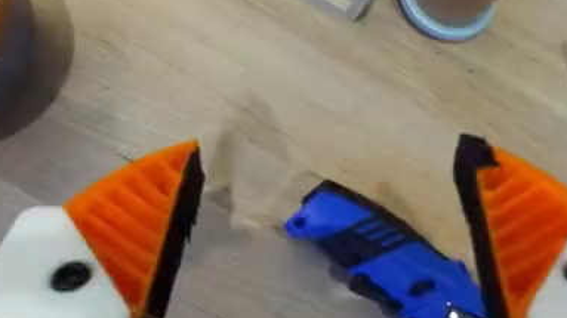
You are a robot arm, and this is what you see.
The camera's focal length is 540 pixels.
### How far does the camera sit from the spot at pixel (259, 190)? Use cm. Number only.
35.9

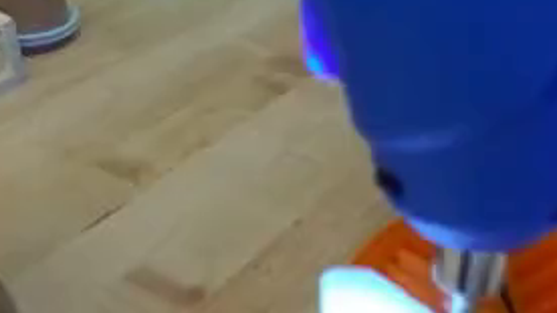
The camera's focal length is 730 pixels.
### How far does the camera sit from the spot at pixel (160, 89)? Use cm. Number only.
56.1

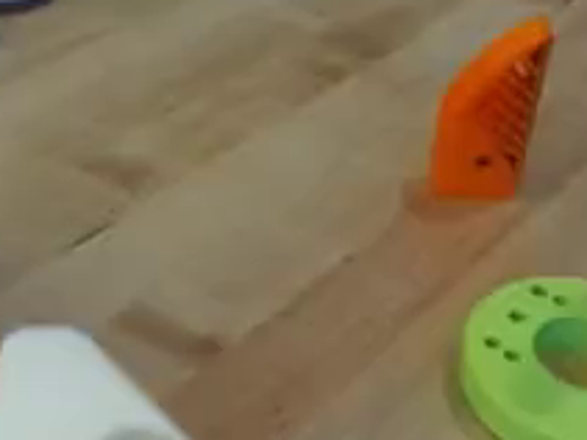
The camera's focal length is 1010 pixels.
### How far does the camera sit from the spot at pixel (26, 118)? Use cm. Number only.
51.5

